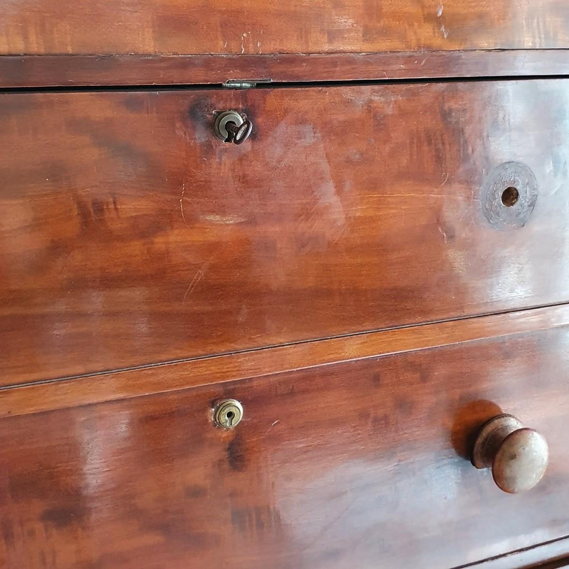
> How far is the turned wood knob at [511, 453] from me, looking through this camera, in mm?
913 millimetres.
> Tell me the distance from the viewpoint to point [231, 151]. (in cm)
83.3 centimetres.
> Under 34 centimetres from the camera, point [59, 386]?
No.
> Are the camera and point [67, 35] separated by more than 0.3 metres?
Yes.
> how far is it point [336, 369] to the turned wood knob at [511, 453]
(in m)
0.179 metres.
